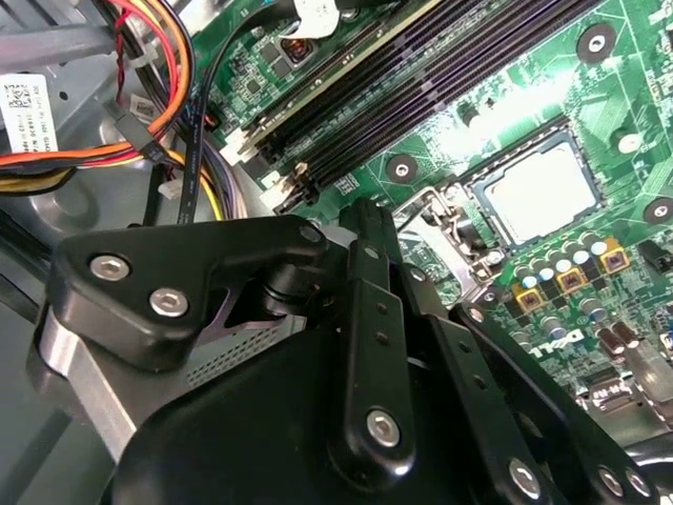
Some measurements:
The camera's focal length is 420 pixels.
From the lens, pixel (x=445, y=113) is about 15.0 cm away.
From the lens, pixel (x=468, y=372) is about 8.6 cm away.
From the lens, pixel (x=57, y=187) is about 16.5 cm away.
